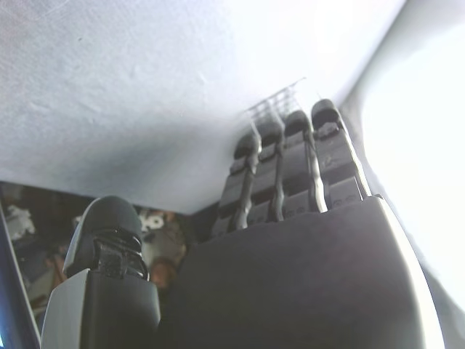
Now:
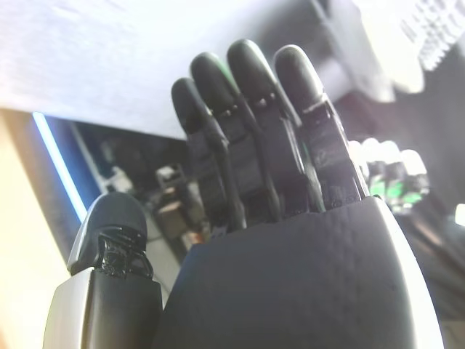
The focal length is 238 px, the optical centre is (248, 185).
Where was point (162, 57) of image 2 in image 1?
[117, 142]
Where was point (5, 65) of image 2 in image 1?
out of view
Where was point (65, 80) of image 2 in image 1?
[17, 151]
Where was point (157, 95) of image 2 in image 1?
[103, 167]
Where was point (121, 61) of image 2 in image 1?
[78, 142]
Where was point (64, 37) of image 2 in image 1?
[31, 122]
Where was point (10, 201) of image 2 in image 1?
out of view
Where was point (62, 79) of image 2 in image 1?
[13, 150]
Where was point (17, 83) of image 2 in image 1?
out of view
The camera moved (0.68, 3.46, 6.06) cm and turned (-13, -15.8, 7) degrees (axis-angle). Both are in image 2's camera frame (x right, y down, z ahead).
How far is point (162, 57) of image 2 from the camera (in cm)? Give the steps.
Same point in image 1: (117, 142)
Lens distortion: small
Corrected for the turn = (117, 142) rotated by (13, 15.8, -7) degrees = (181, 103)
Shift in y = 103 - 57 = 46 px
Pixels from centre = 103 - 185 = -82 px
Depth = (focal length * move down - pixels from centre * move ahead) / shift = (238 * 3.46 - (-82) * 6.06) / 46 = (823.48 - (-496.92)) / 46 = 1320.4 / 46 = 28.7 cm
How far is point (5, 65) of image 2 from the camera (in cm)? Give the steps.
Same point in image 1: out of view, so can't triangulate
Depth by eye: about 20.1 cm
